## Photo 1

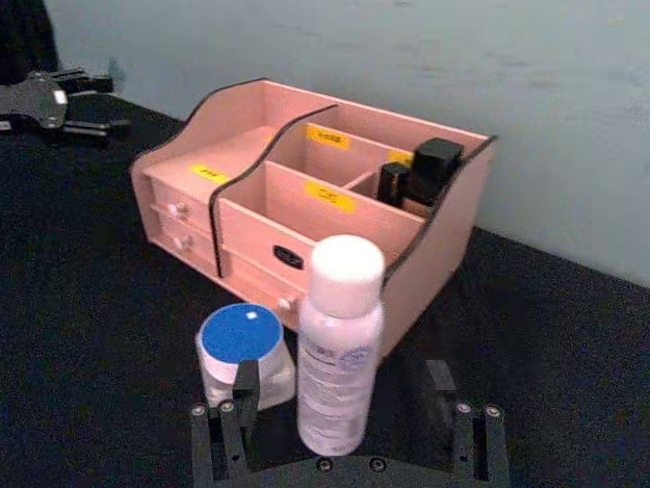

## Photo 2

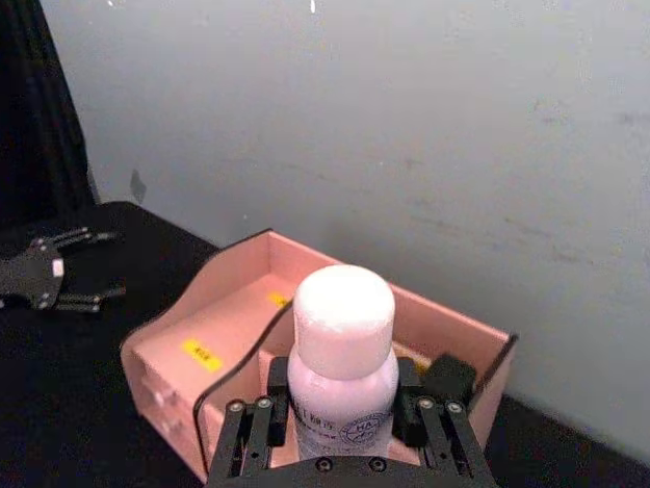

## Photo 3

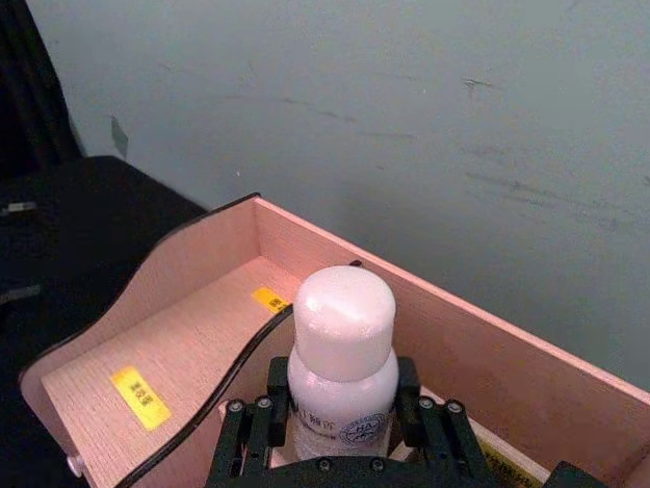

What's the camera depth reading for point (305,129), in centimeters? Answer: 37.8
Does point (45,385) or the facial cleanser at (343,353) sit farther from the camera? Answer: point (45,385)
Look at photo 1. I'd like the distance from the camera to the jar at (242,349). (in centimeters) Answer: 25.6
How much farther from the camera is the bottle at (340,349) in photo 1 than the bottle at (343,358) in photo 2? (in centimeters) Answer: 7.3
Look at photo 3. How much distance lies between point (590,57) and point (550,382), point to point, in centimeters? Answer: 16.5
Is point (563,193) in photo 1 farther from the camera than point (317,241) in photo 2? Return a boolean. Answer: false
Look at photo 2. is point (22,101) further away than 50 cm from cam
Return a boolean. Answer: true
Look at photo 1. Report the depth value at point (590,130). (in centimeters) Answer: 39.0
